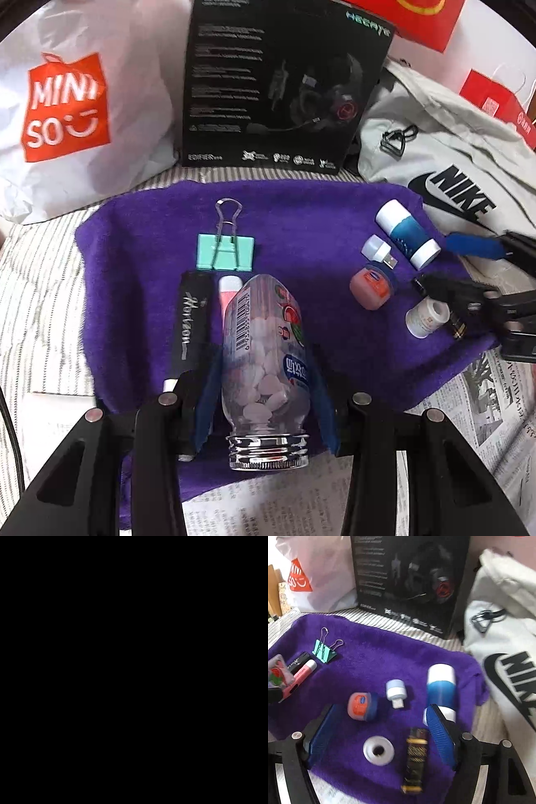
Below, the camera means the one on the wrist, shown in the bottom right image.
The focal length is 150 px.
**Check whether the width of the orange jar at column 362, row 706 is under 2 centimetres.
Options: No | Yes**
No

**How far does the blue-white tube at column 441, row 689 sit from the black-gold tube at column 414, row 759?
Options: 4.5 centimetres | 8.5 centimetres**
8.5 centimetres

